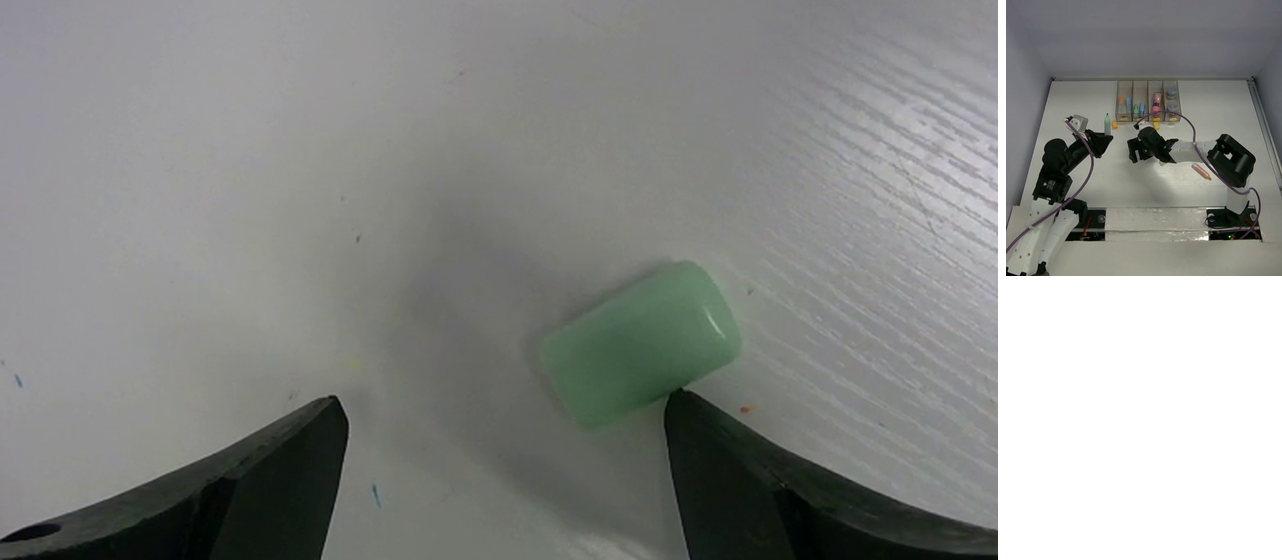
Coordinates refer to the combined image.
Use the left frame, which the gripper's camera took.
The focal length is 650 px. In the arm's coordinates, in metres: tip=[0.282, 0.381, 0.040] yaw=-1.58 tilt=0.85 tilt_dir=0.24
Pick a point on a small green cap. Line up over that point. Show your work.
Small green cap: pixel (643, 343)
Spot straight below the gripper: (519, 403)
Error right in the image ≈ 0.031 m
Error up in the image ≈ 0.015 m
Image right, in the arm's axes = (cos(yaw), sin(yaw)) = (cos(-1.58), sin(-1.58)) = (-0.009, -1.000)
Image up, in the arm's axes = (-sin(yaw), cos(yaw)) = (1.000, -0.009)
Move = error right * image right + error up * image up = 0.031 * (-0.009, -1.000) + 0.015 * (1.000, -0.009) = (0.015, -0.031) m
Target = tip + move = (0.282, 0.381) + (0.015, -0.031) = (0.297, 0.350) m
Length of the move = sqrt(0.015^2 + (-0.031)^2) = 0.034 m
Lined up to begin with (within 0.02 m)? 0.034 >= 0.02, so no
